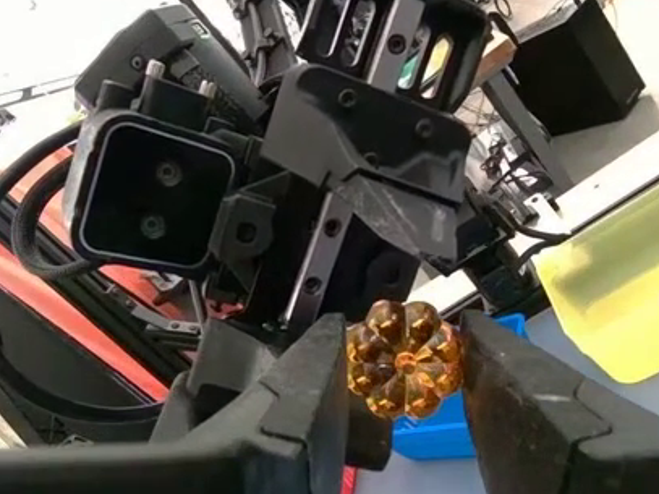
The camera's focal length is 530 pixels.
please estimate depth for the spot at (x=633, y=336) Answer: From where the picture was taken, the spot at (x=633, y=336) is about 0.361 metres away.
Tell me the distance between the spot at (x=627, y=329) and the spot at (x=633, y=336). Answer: Between the spot at (x=627, y=329) and the spot at (x=633, y=336), the distance is 0.008 metres.
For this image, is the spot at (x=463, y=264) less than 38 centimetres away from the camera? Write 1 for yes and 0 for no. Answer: 0
